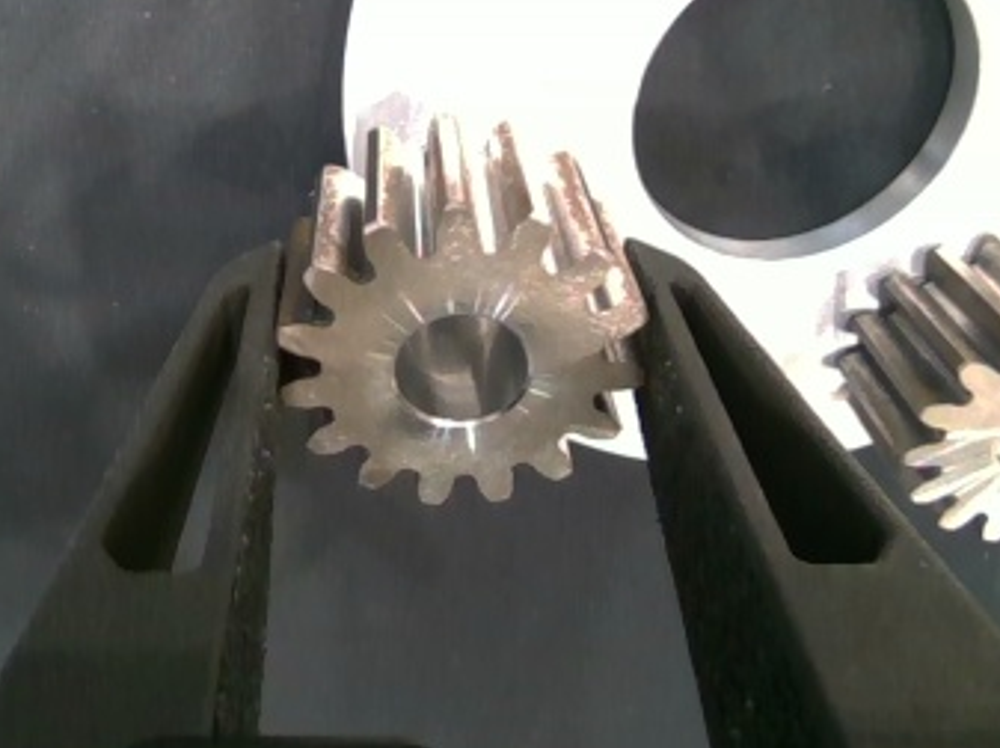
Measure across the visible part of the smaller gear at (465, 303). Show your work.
Actual size ≈ 4.9 cm
Edges: (435, 503), (492, 134)
Size in pixels = √((492 − 435)² + (503 − 134)²) = 373 px
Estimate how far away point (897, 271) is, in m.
0.156
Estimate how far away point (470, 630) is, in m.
0.218
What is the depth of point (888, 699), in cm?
6.5
